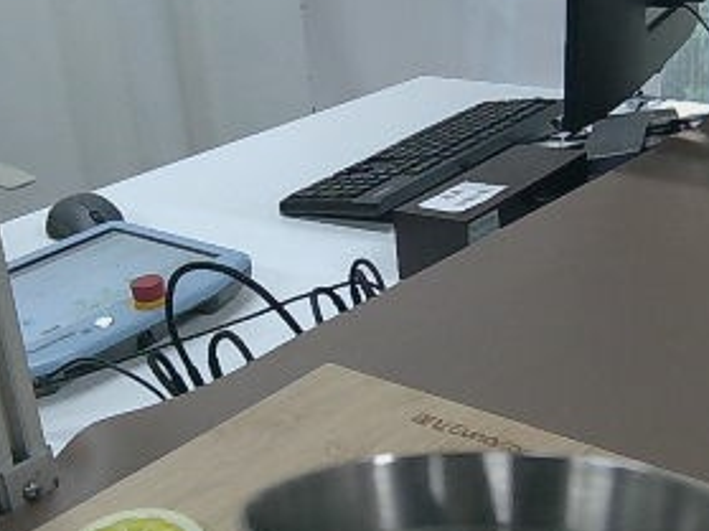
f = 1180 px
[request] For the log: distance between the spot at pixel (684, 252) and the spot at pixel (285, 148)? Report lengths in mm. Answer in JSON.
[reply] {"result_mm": 817}
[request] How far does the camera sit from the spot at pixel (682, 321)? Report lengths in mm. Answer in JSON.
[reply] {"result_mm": 710}
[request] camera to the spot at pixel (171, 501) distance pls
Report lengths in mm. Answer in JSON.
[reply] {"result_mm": 543}
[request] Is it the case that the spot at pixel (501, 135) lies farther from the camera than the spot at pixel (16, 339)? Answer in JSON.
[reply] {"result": true}
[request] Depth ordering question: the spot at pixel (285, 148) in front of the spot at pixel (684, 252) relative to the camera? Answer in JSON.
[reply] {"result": false}
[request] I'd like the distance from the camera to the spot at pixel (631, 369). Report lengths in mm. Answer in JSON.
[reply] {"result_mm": 660}
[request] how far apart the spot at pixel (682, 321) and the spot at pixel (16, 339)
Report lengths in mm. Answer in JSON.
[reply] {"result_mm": 388}
